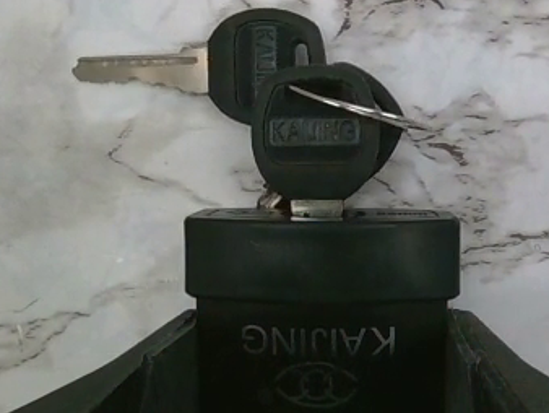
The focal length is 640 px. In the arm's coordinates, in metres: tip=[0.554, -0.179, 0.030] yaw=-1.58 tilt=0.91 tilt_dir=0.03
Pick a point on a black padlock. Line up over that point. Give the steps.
Black padlock: pixel (322, 327)
Going straight down, the gripper lands at: (324, 325)
Offset right in the image: about 0.001 m
Offset up in the image: about 0.002 m
Image right, in the arm's axes = (cos(yaw), sin(yaw)) = (cos(-1.58), sin(-1.58)) = (-0.009, -1.000)
Image up, in the arm's axes = (-sin(yaw), cos(yaw)) = (1.000, -0.009)
Move = offset right * image right + offset up * image up = 0.001 * (-0.009, -1.000) + 0.002 * (1.000, -0.009) = (0.002, -0.001) m
Goal = tip + move = (0.554, -0.179) + (0.002, -0.001) = (0.556, -0.180) m
Length of the move = sqrt(0.002^2 + (-0.001)^2) = 0.002 m
Lined up before the move (within 0.02 m)? 0.002 < 0.02, so yes
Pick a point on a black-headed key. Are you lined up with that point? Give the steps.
Black-headed key: pixel (325, 135)
Going straight down, the gripper lands at: (324, 325)
Offset right in the image: about 0.002 m
Offset up in the image: about 0.041 m
Image right, in the arm's axes = (cos(yaw), sin(yaw)) = (cos(-1.58), sin(-1.58)) = (-0.009, -1.000)
Image up, in the arm's axes = (-sin(yaw), cos(yaw)) = (1.000, -0.009)
Move = offset right * image right + offset up * image up = 0.002 * (-0.009, -1.000) + 0.041 * (1.000, -0.009) = (0.041, -0.002) m
Goal = tip + move = (0.554, -0.179) + (0.041, -0.002) = (0.595, -0.181) m
Length of the move = sqrt(0.041^2 + (-0.002)^2) = 0.041 m
Lined up (within 0.02 m)? 0.041 >= 0.02, so no
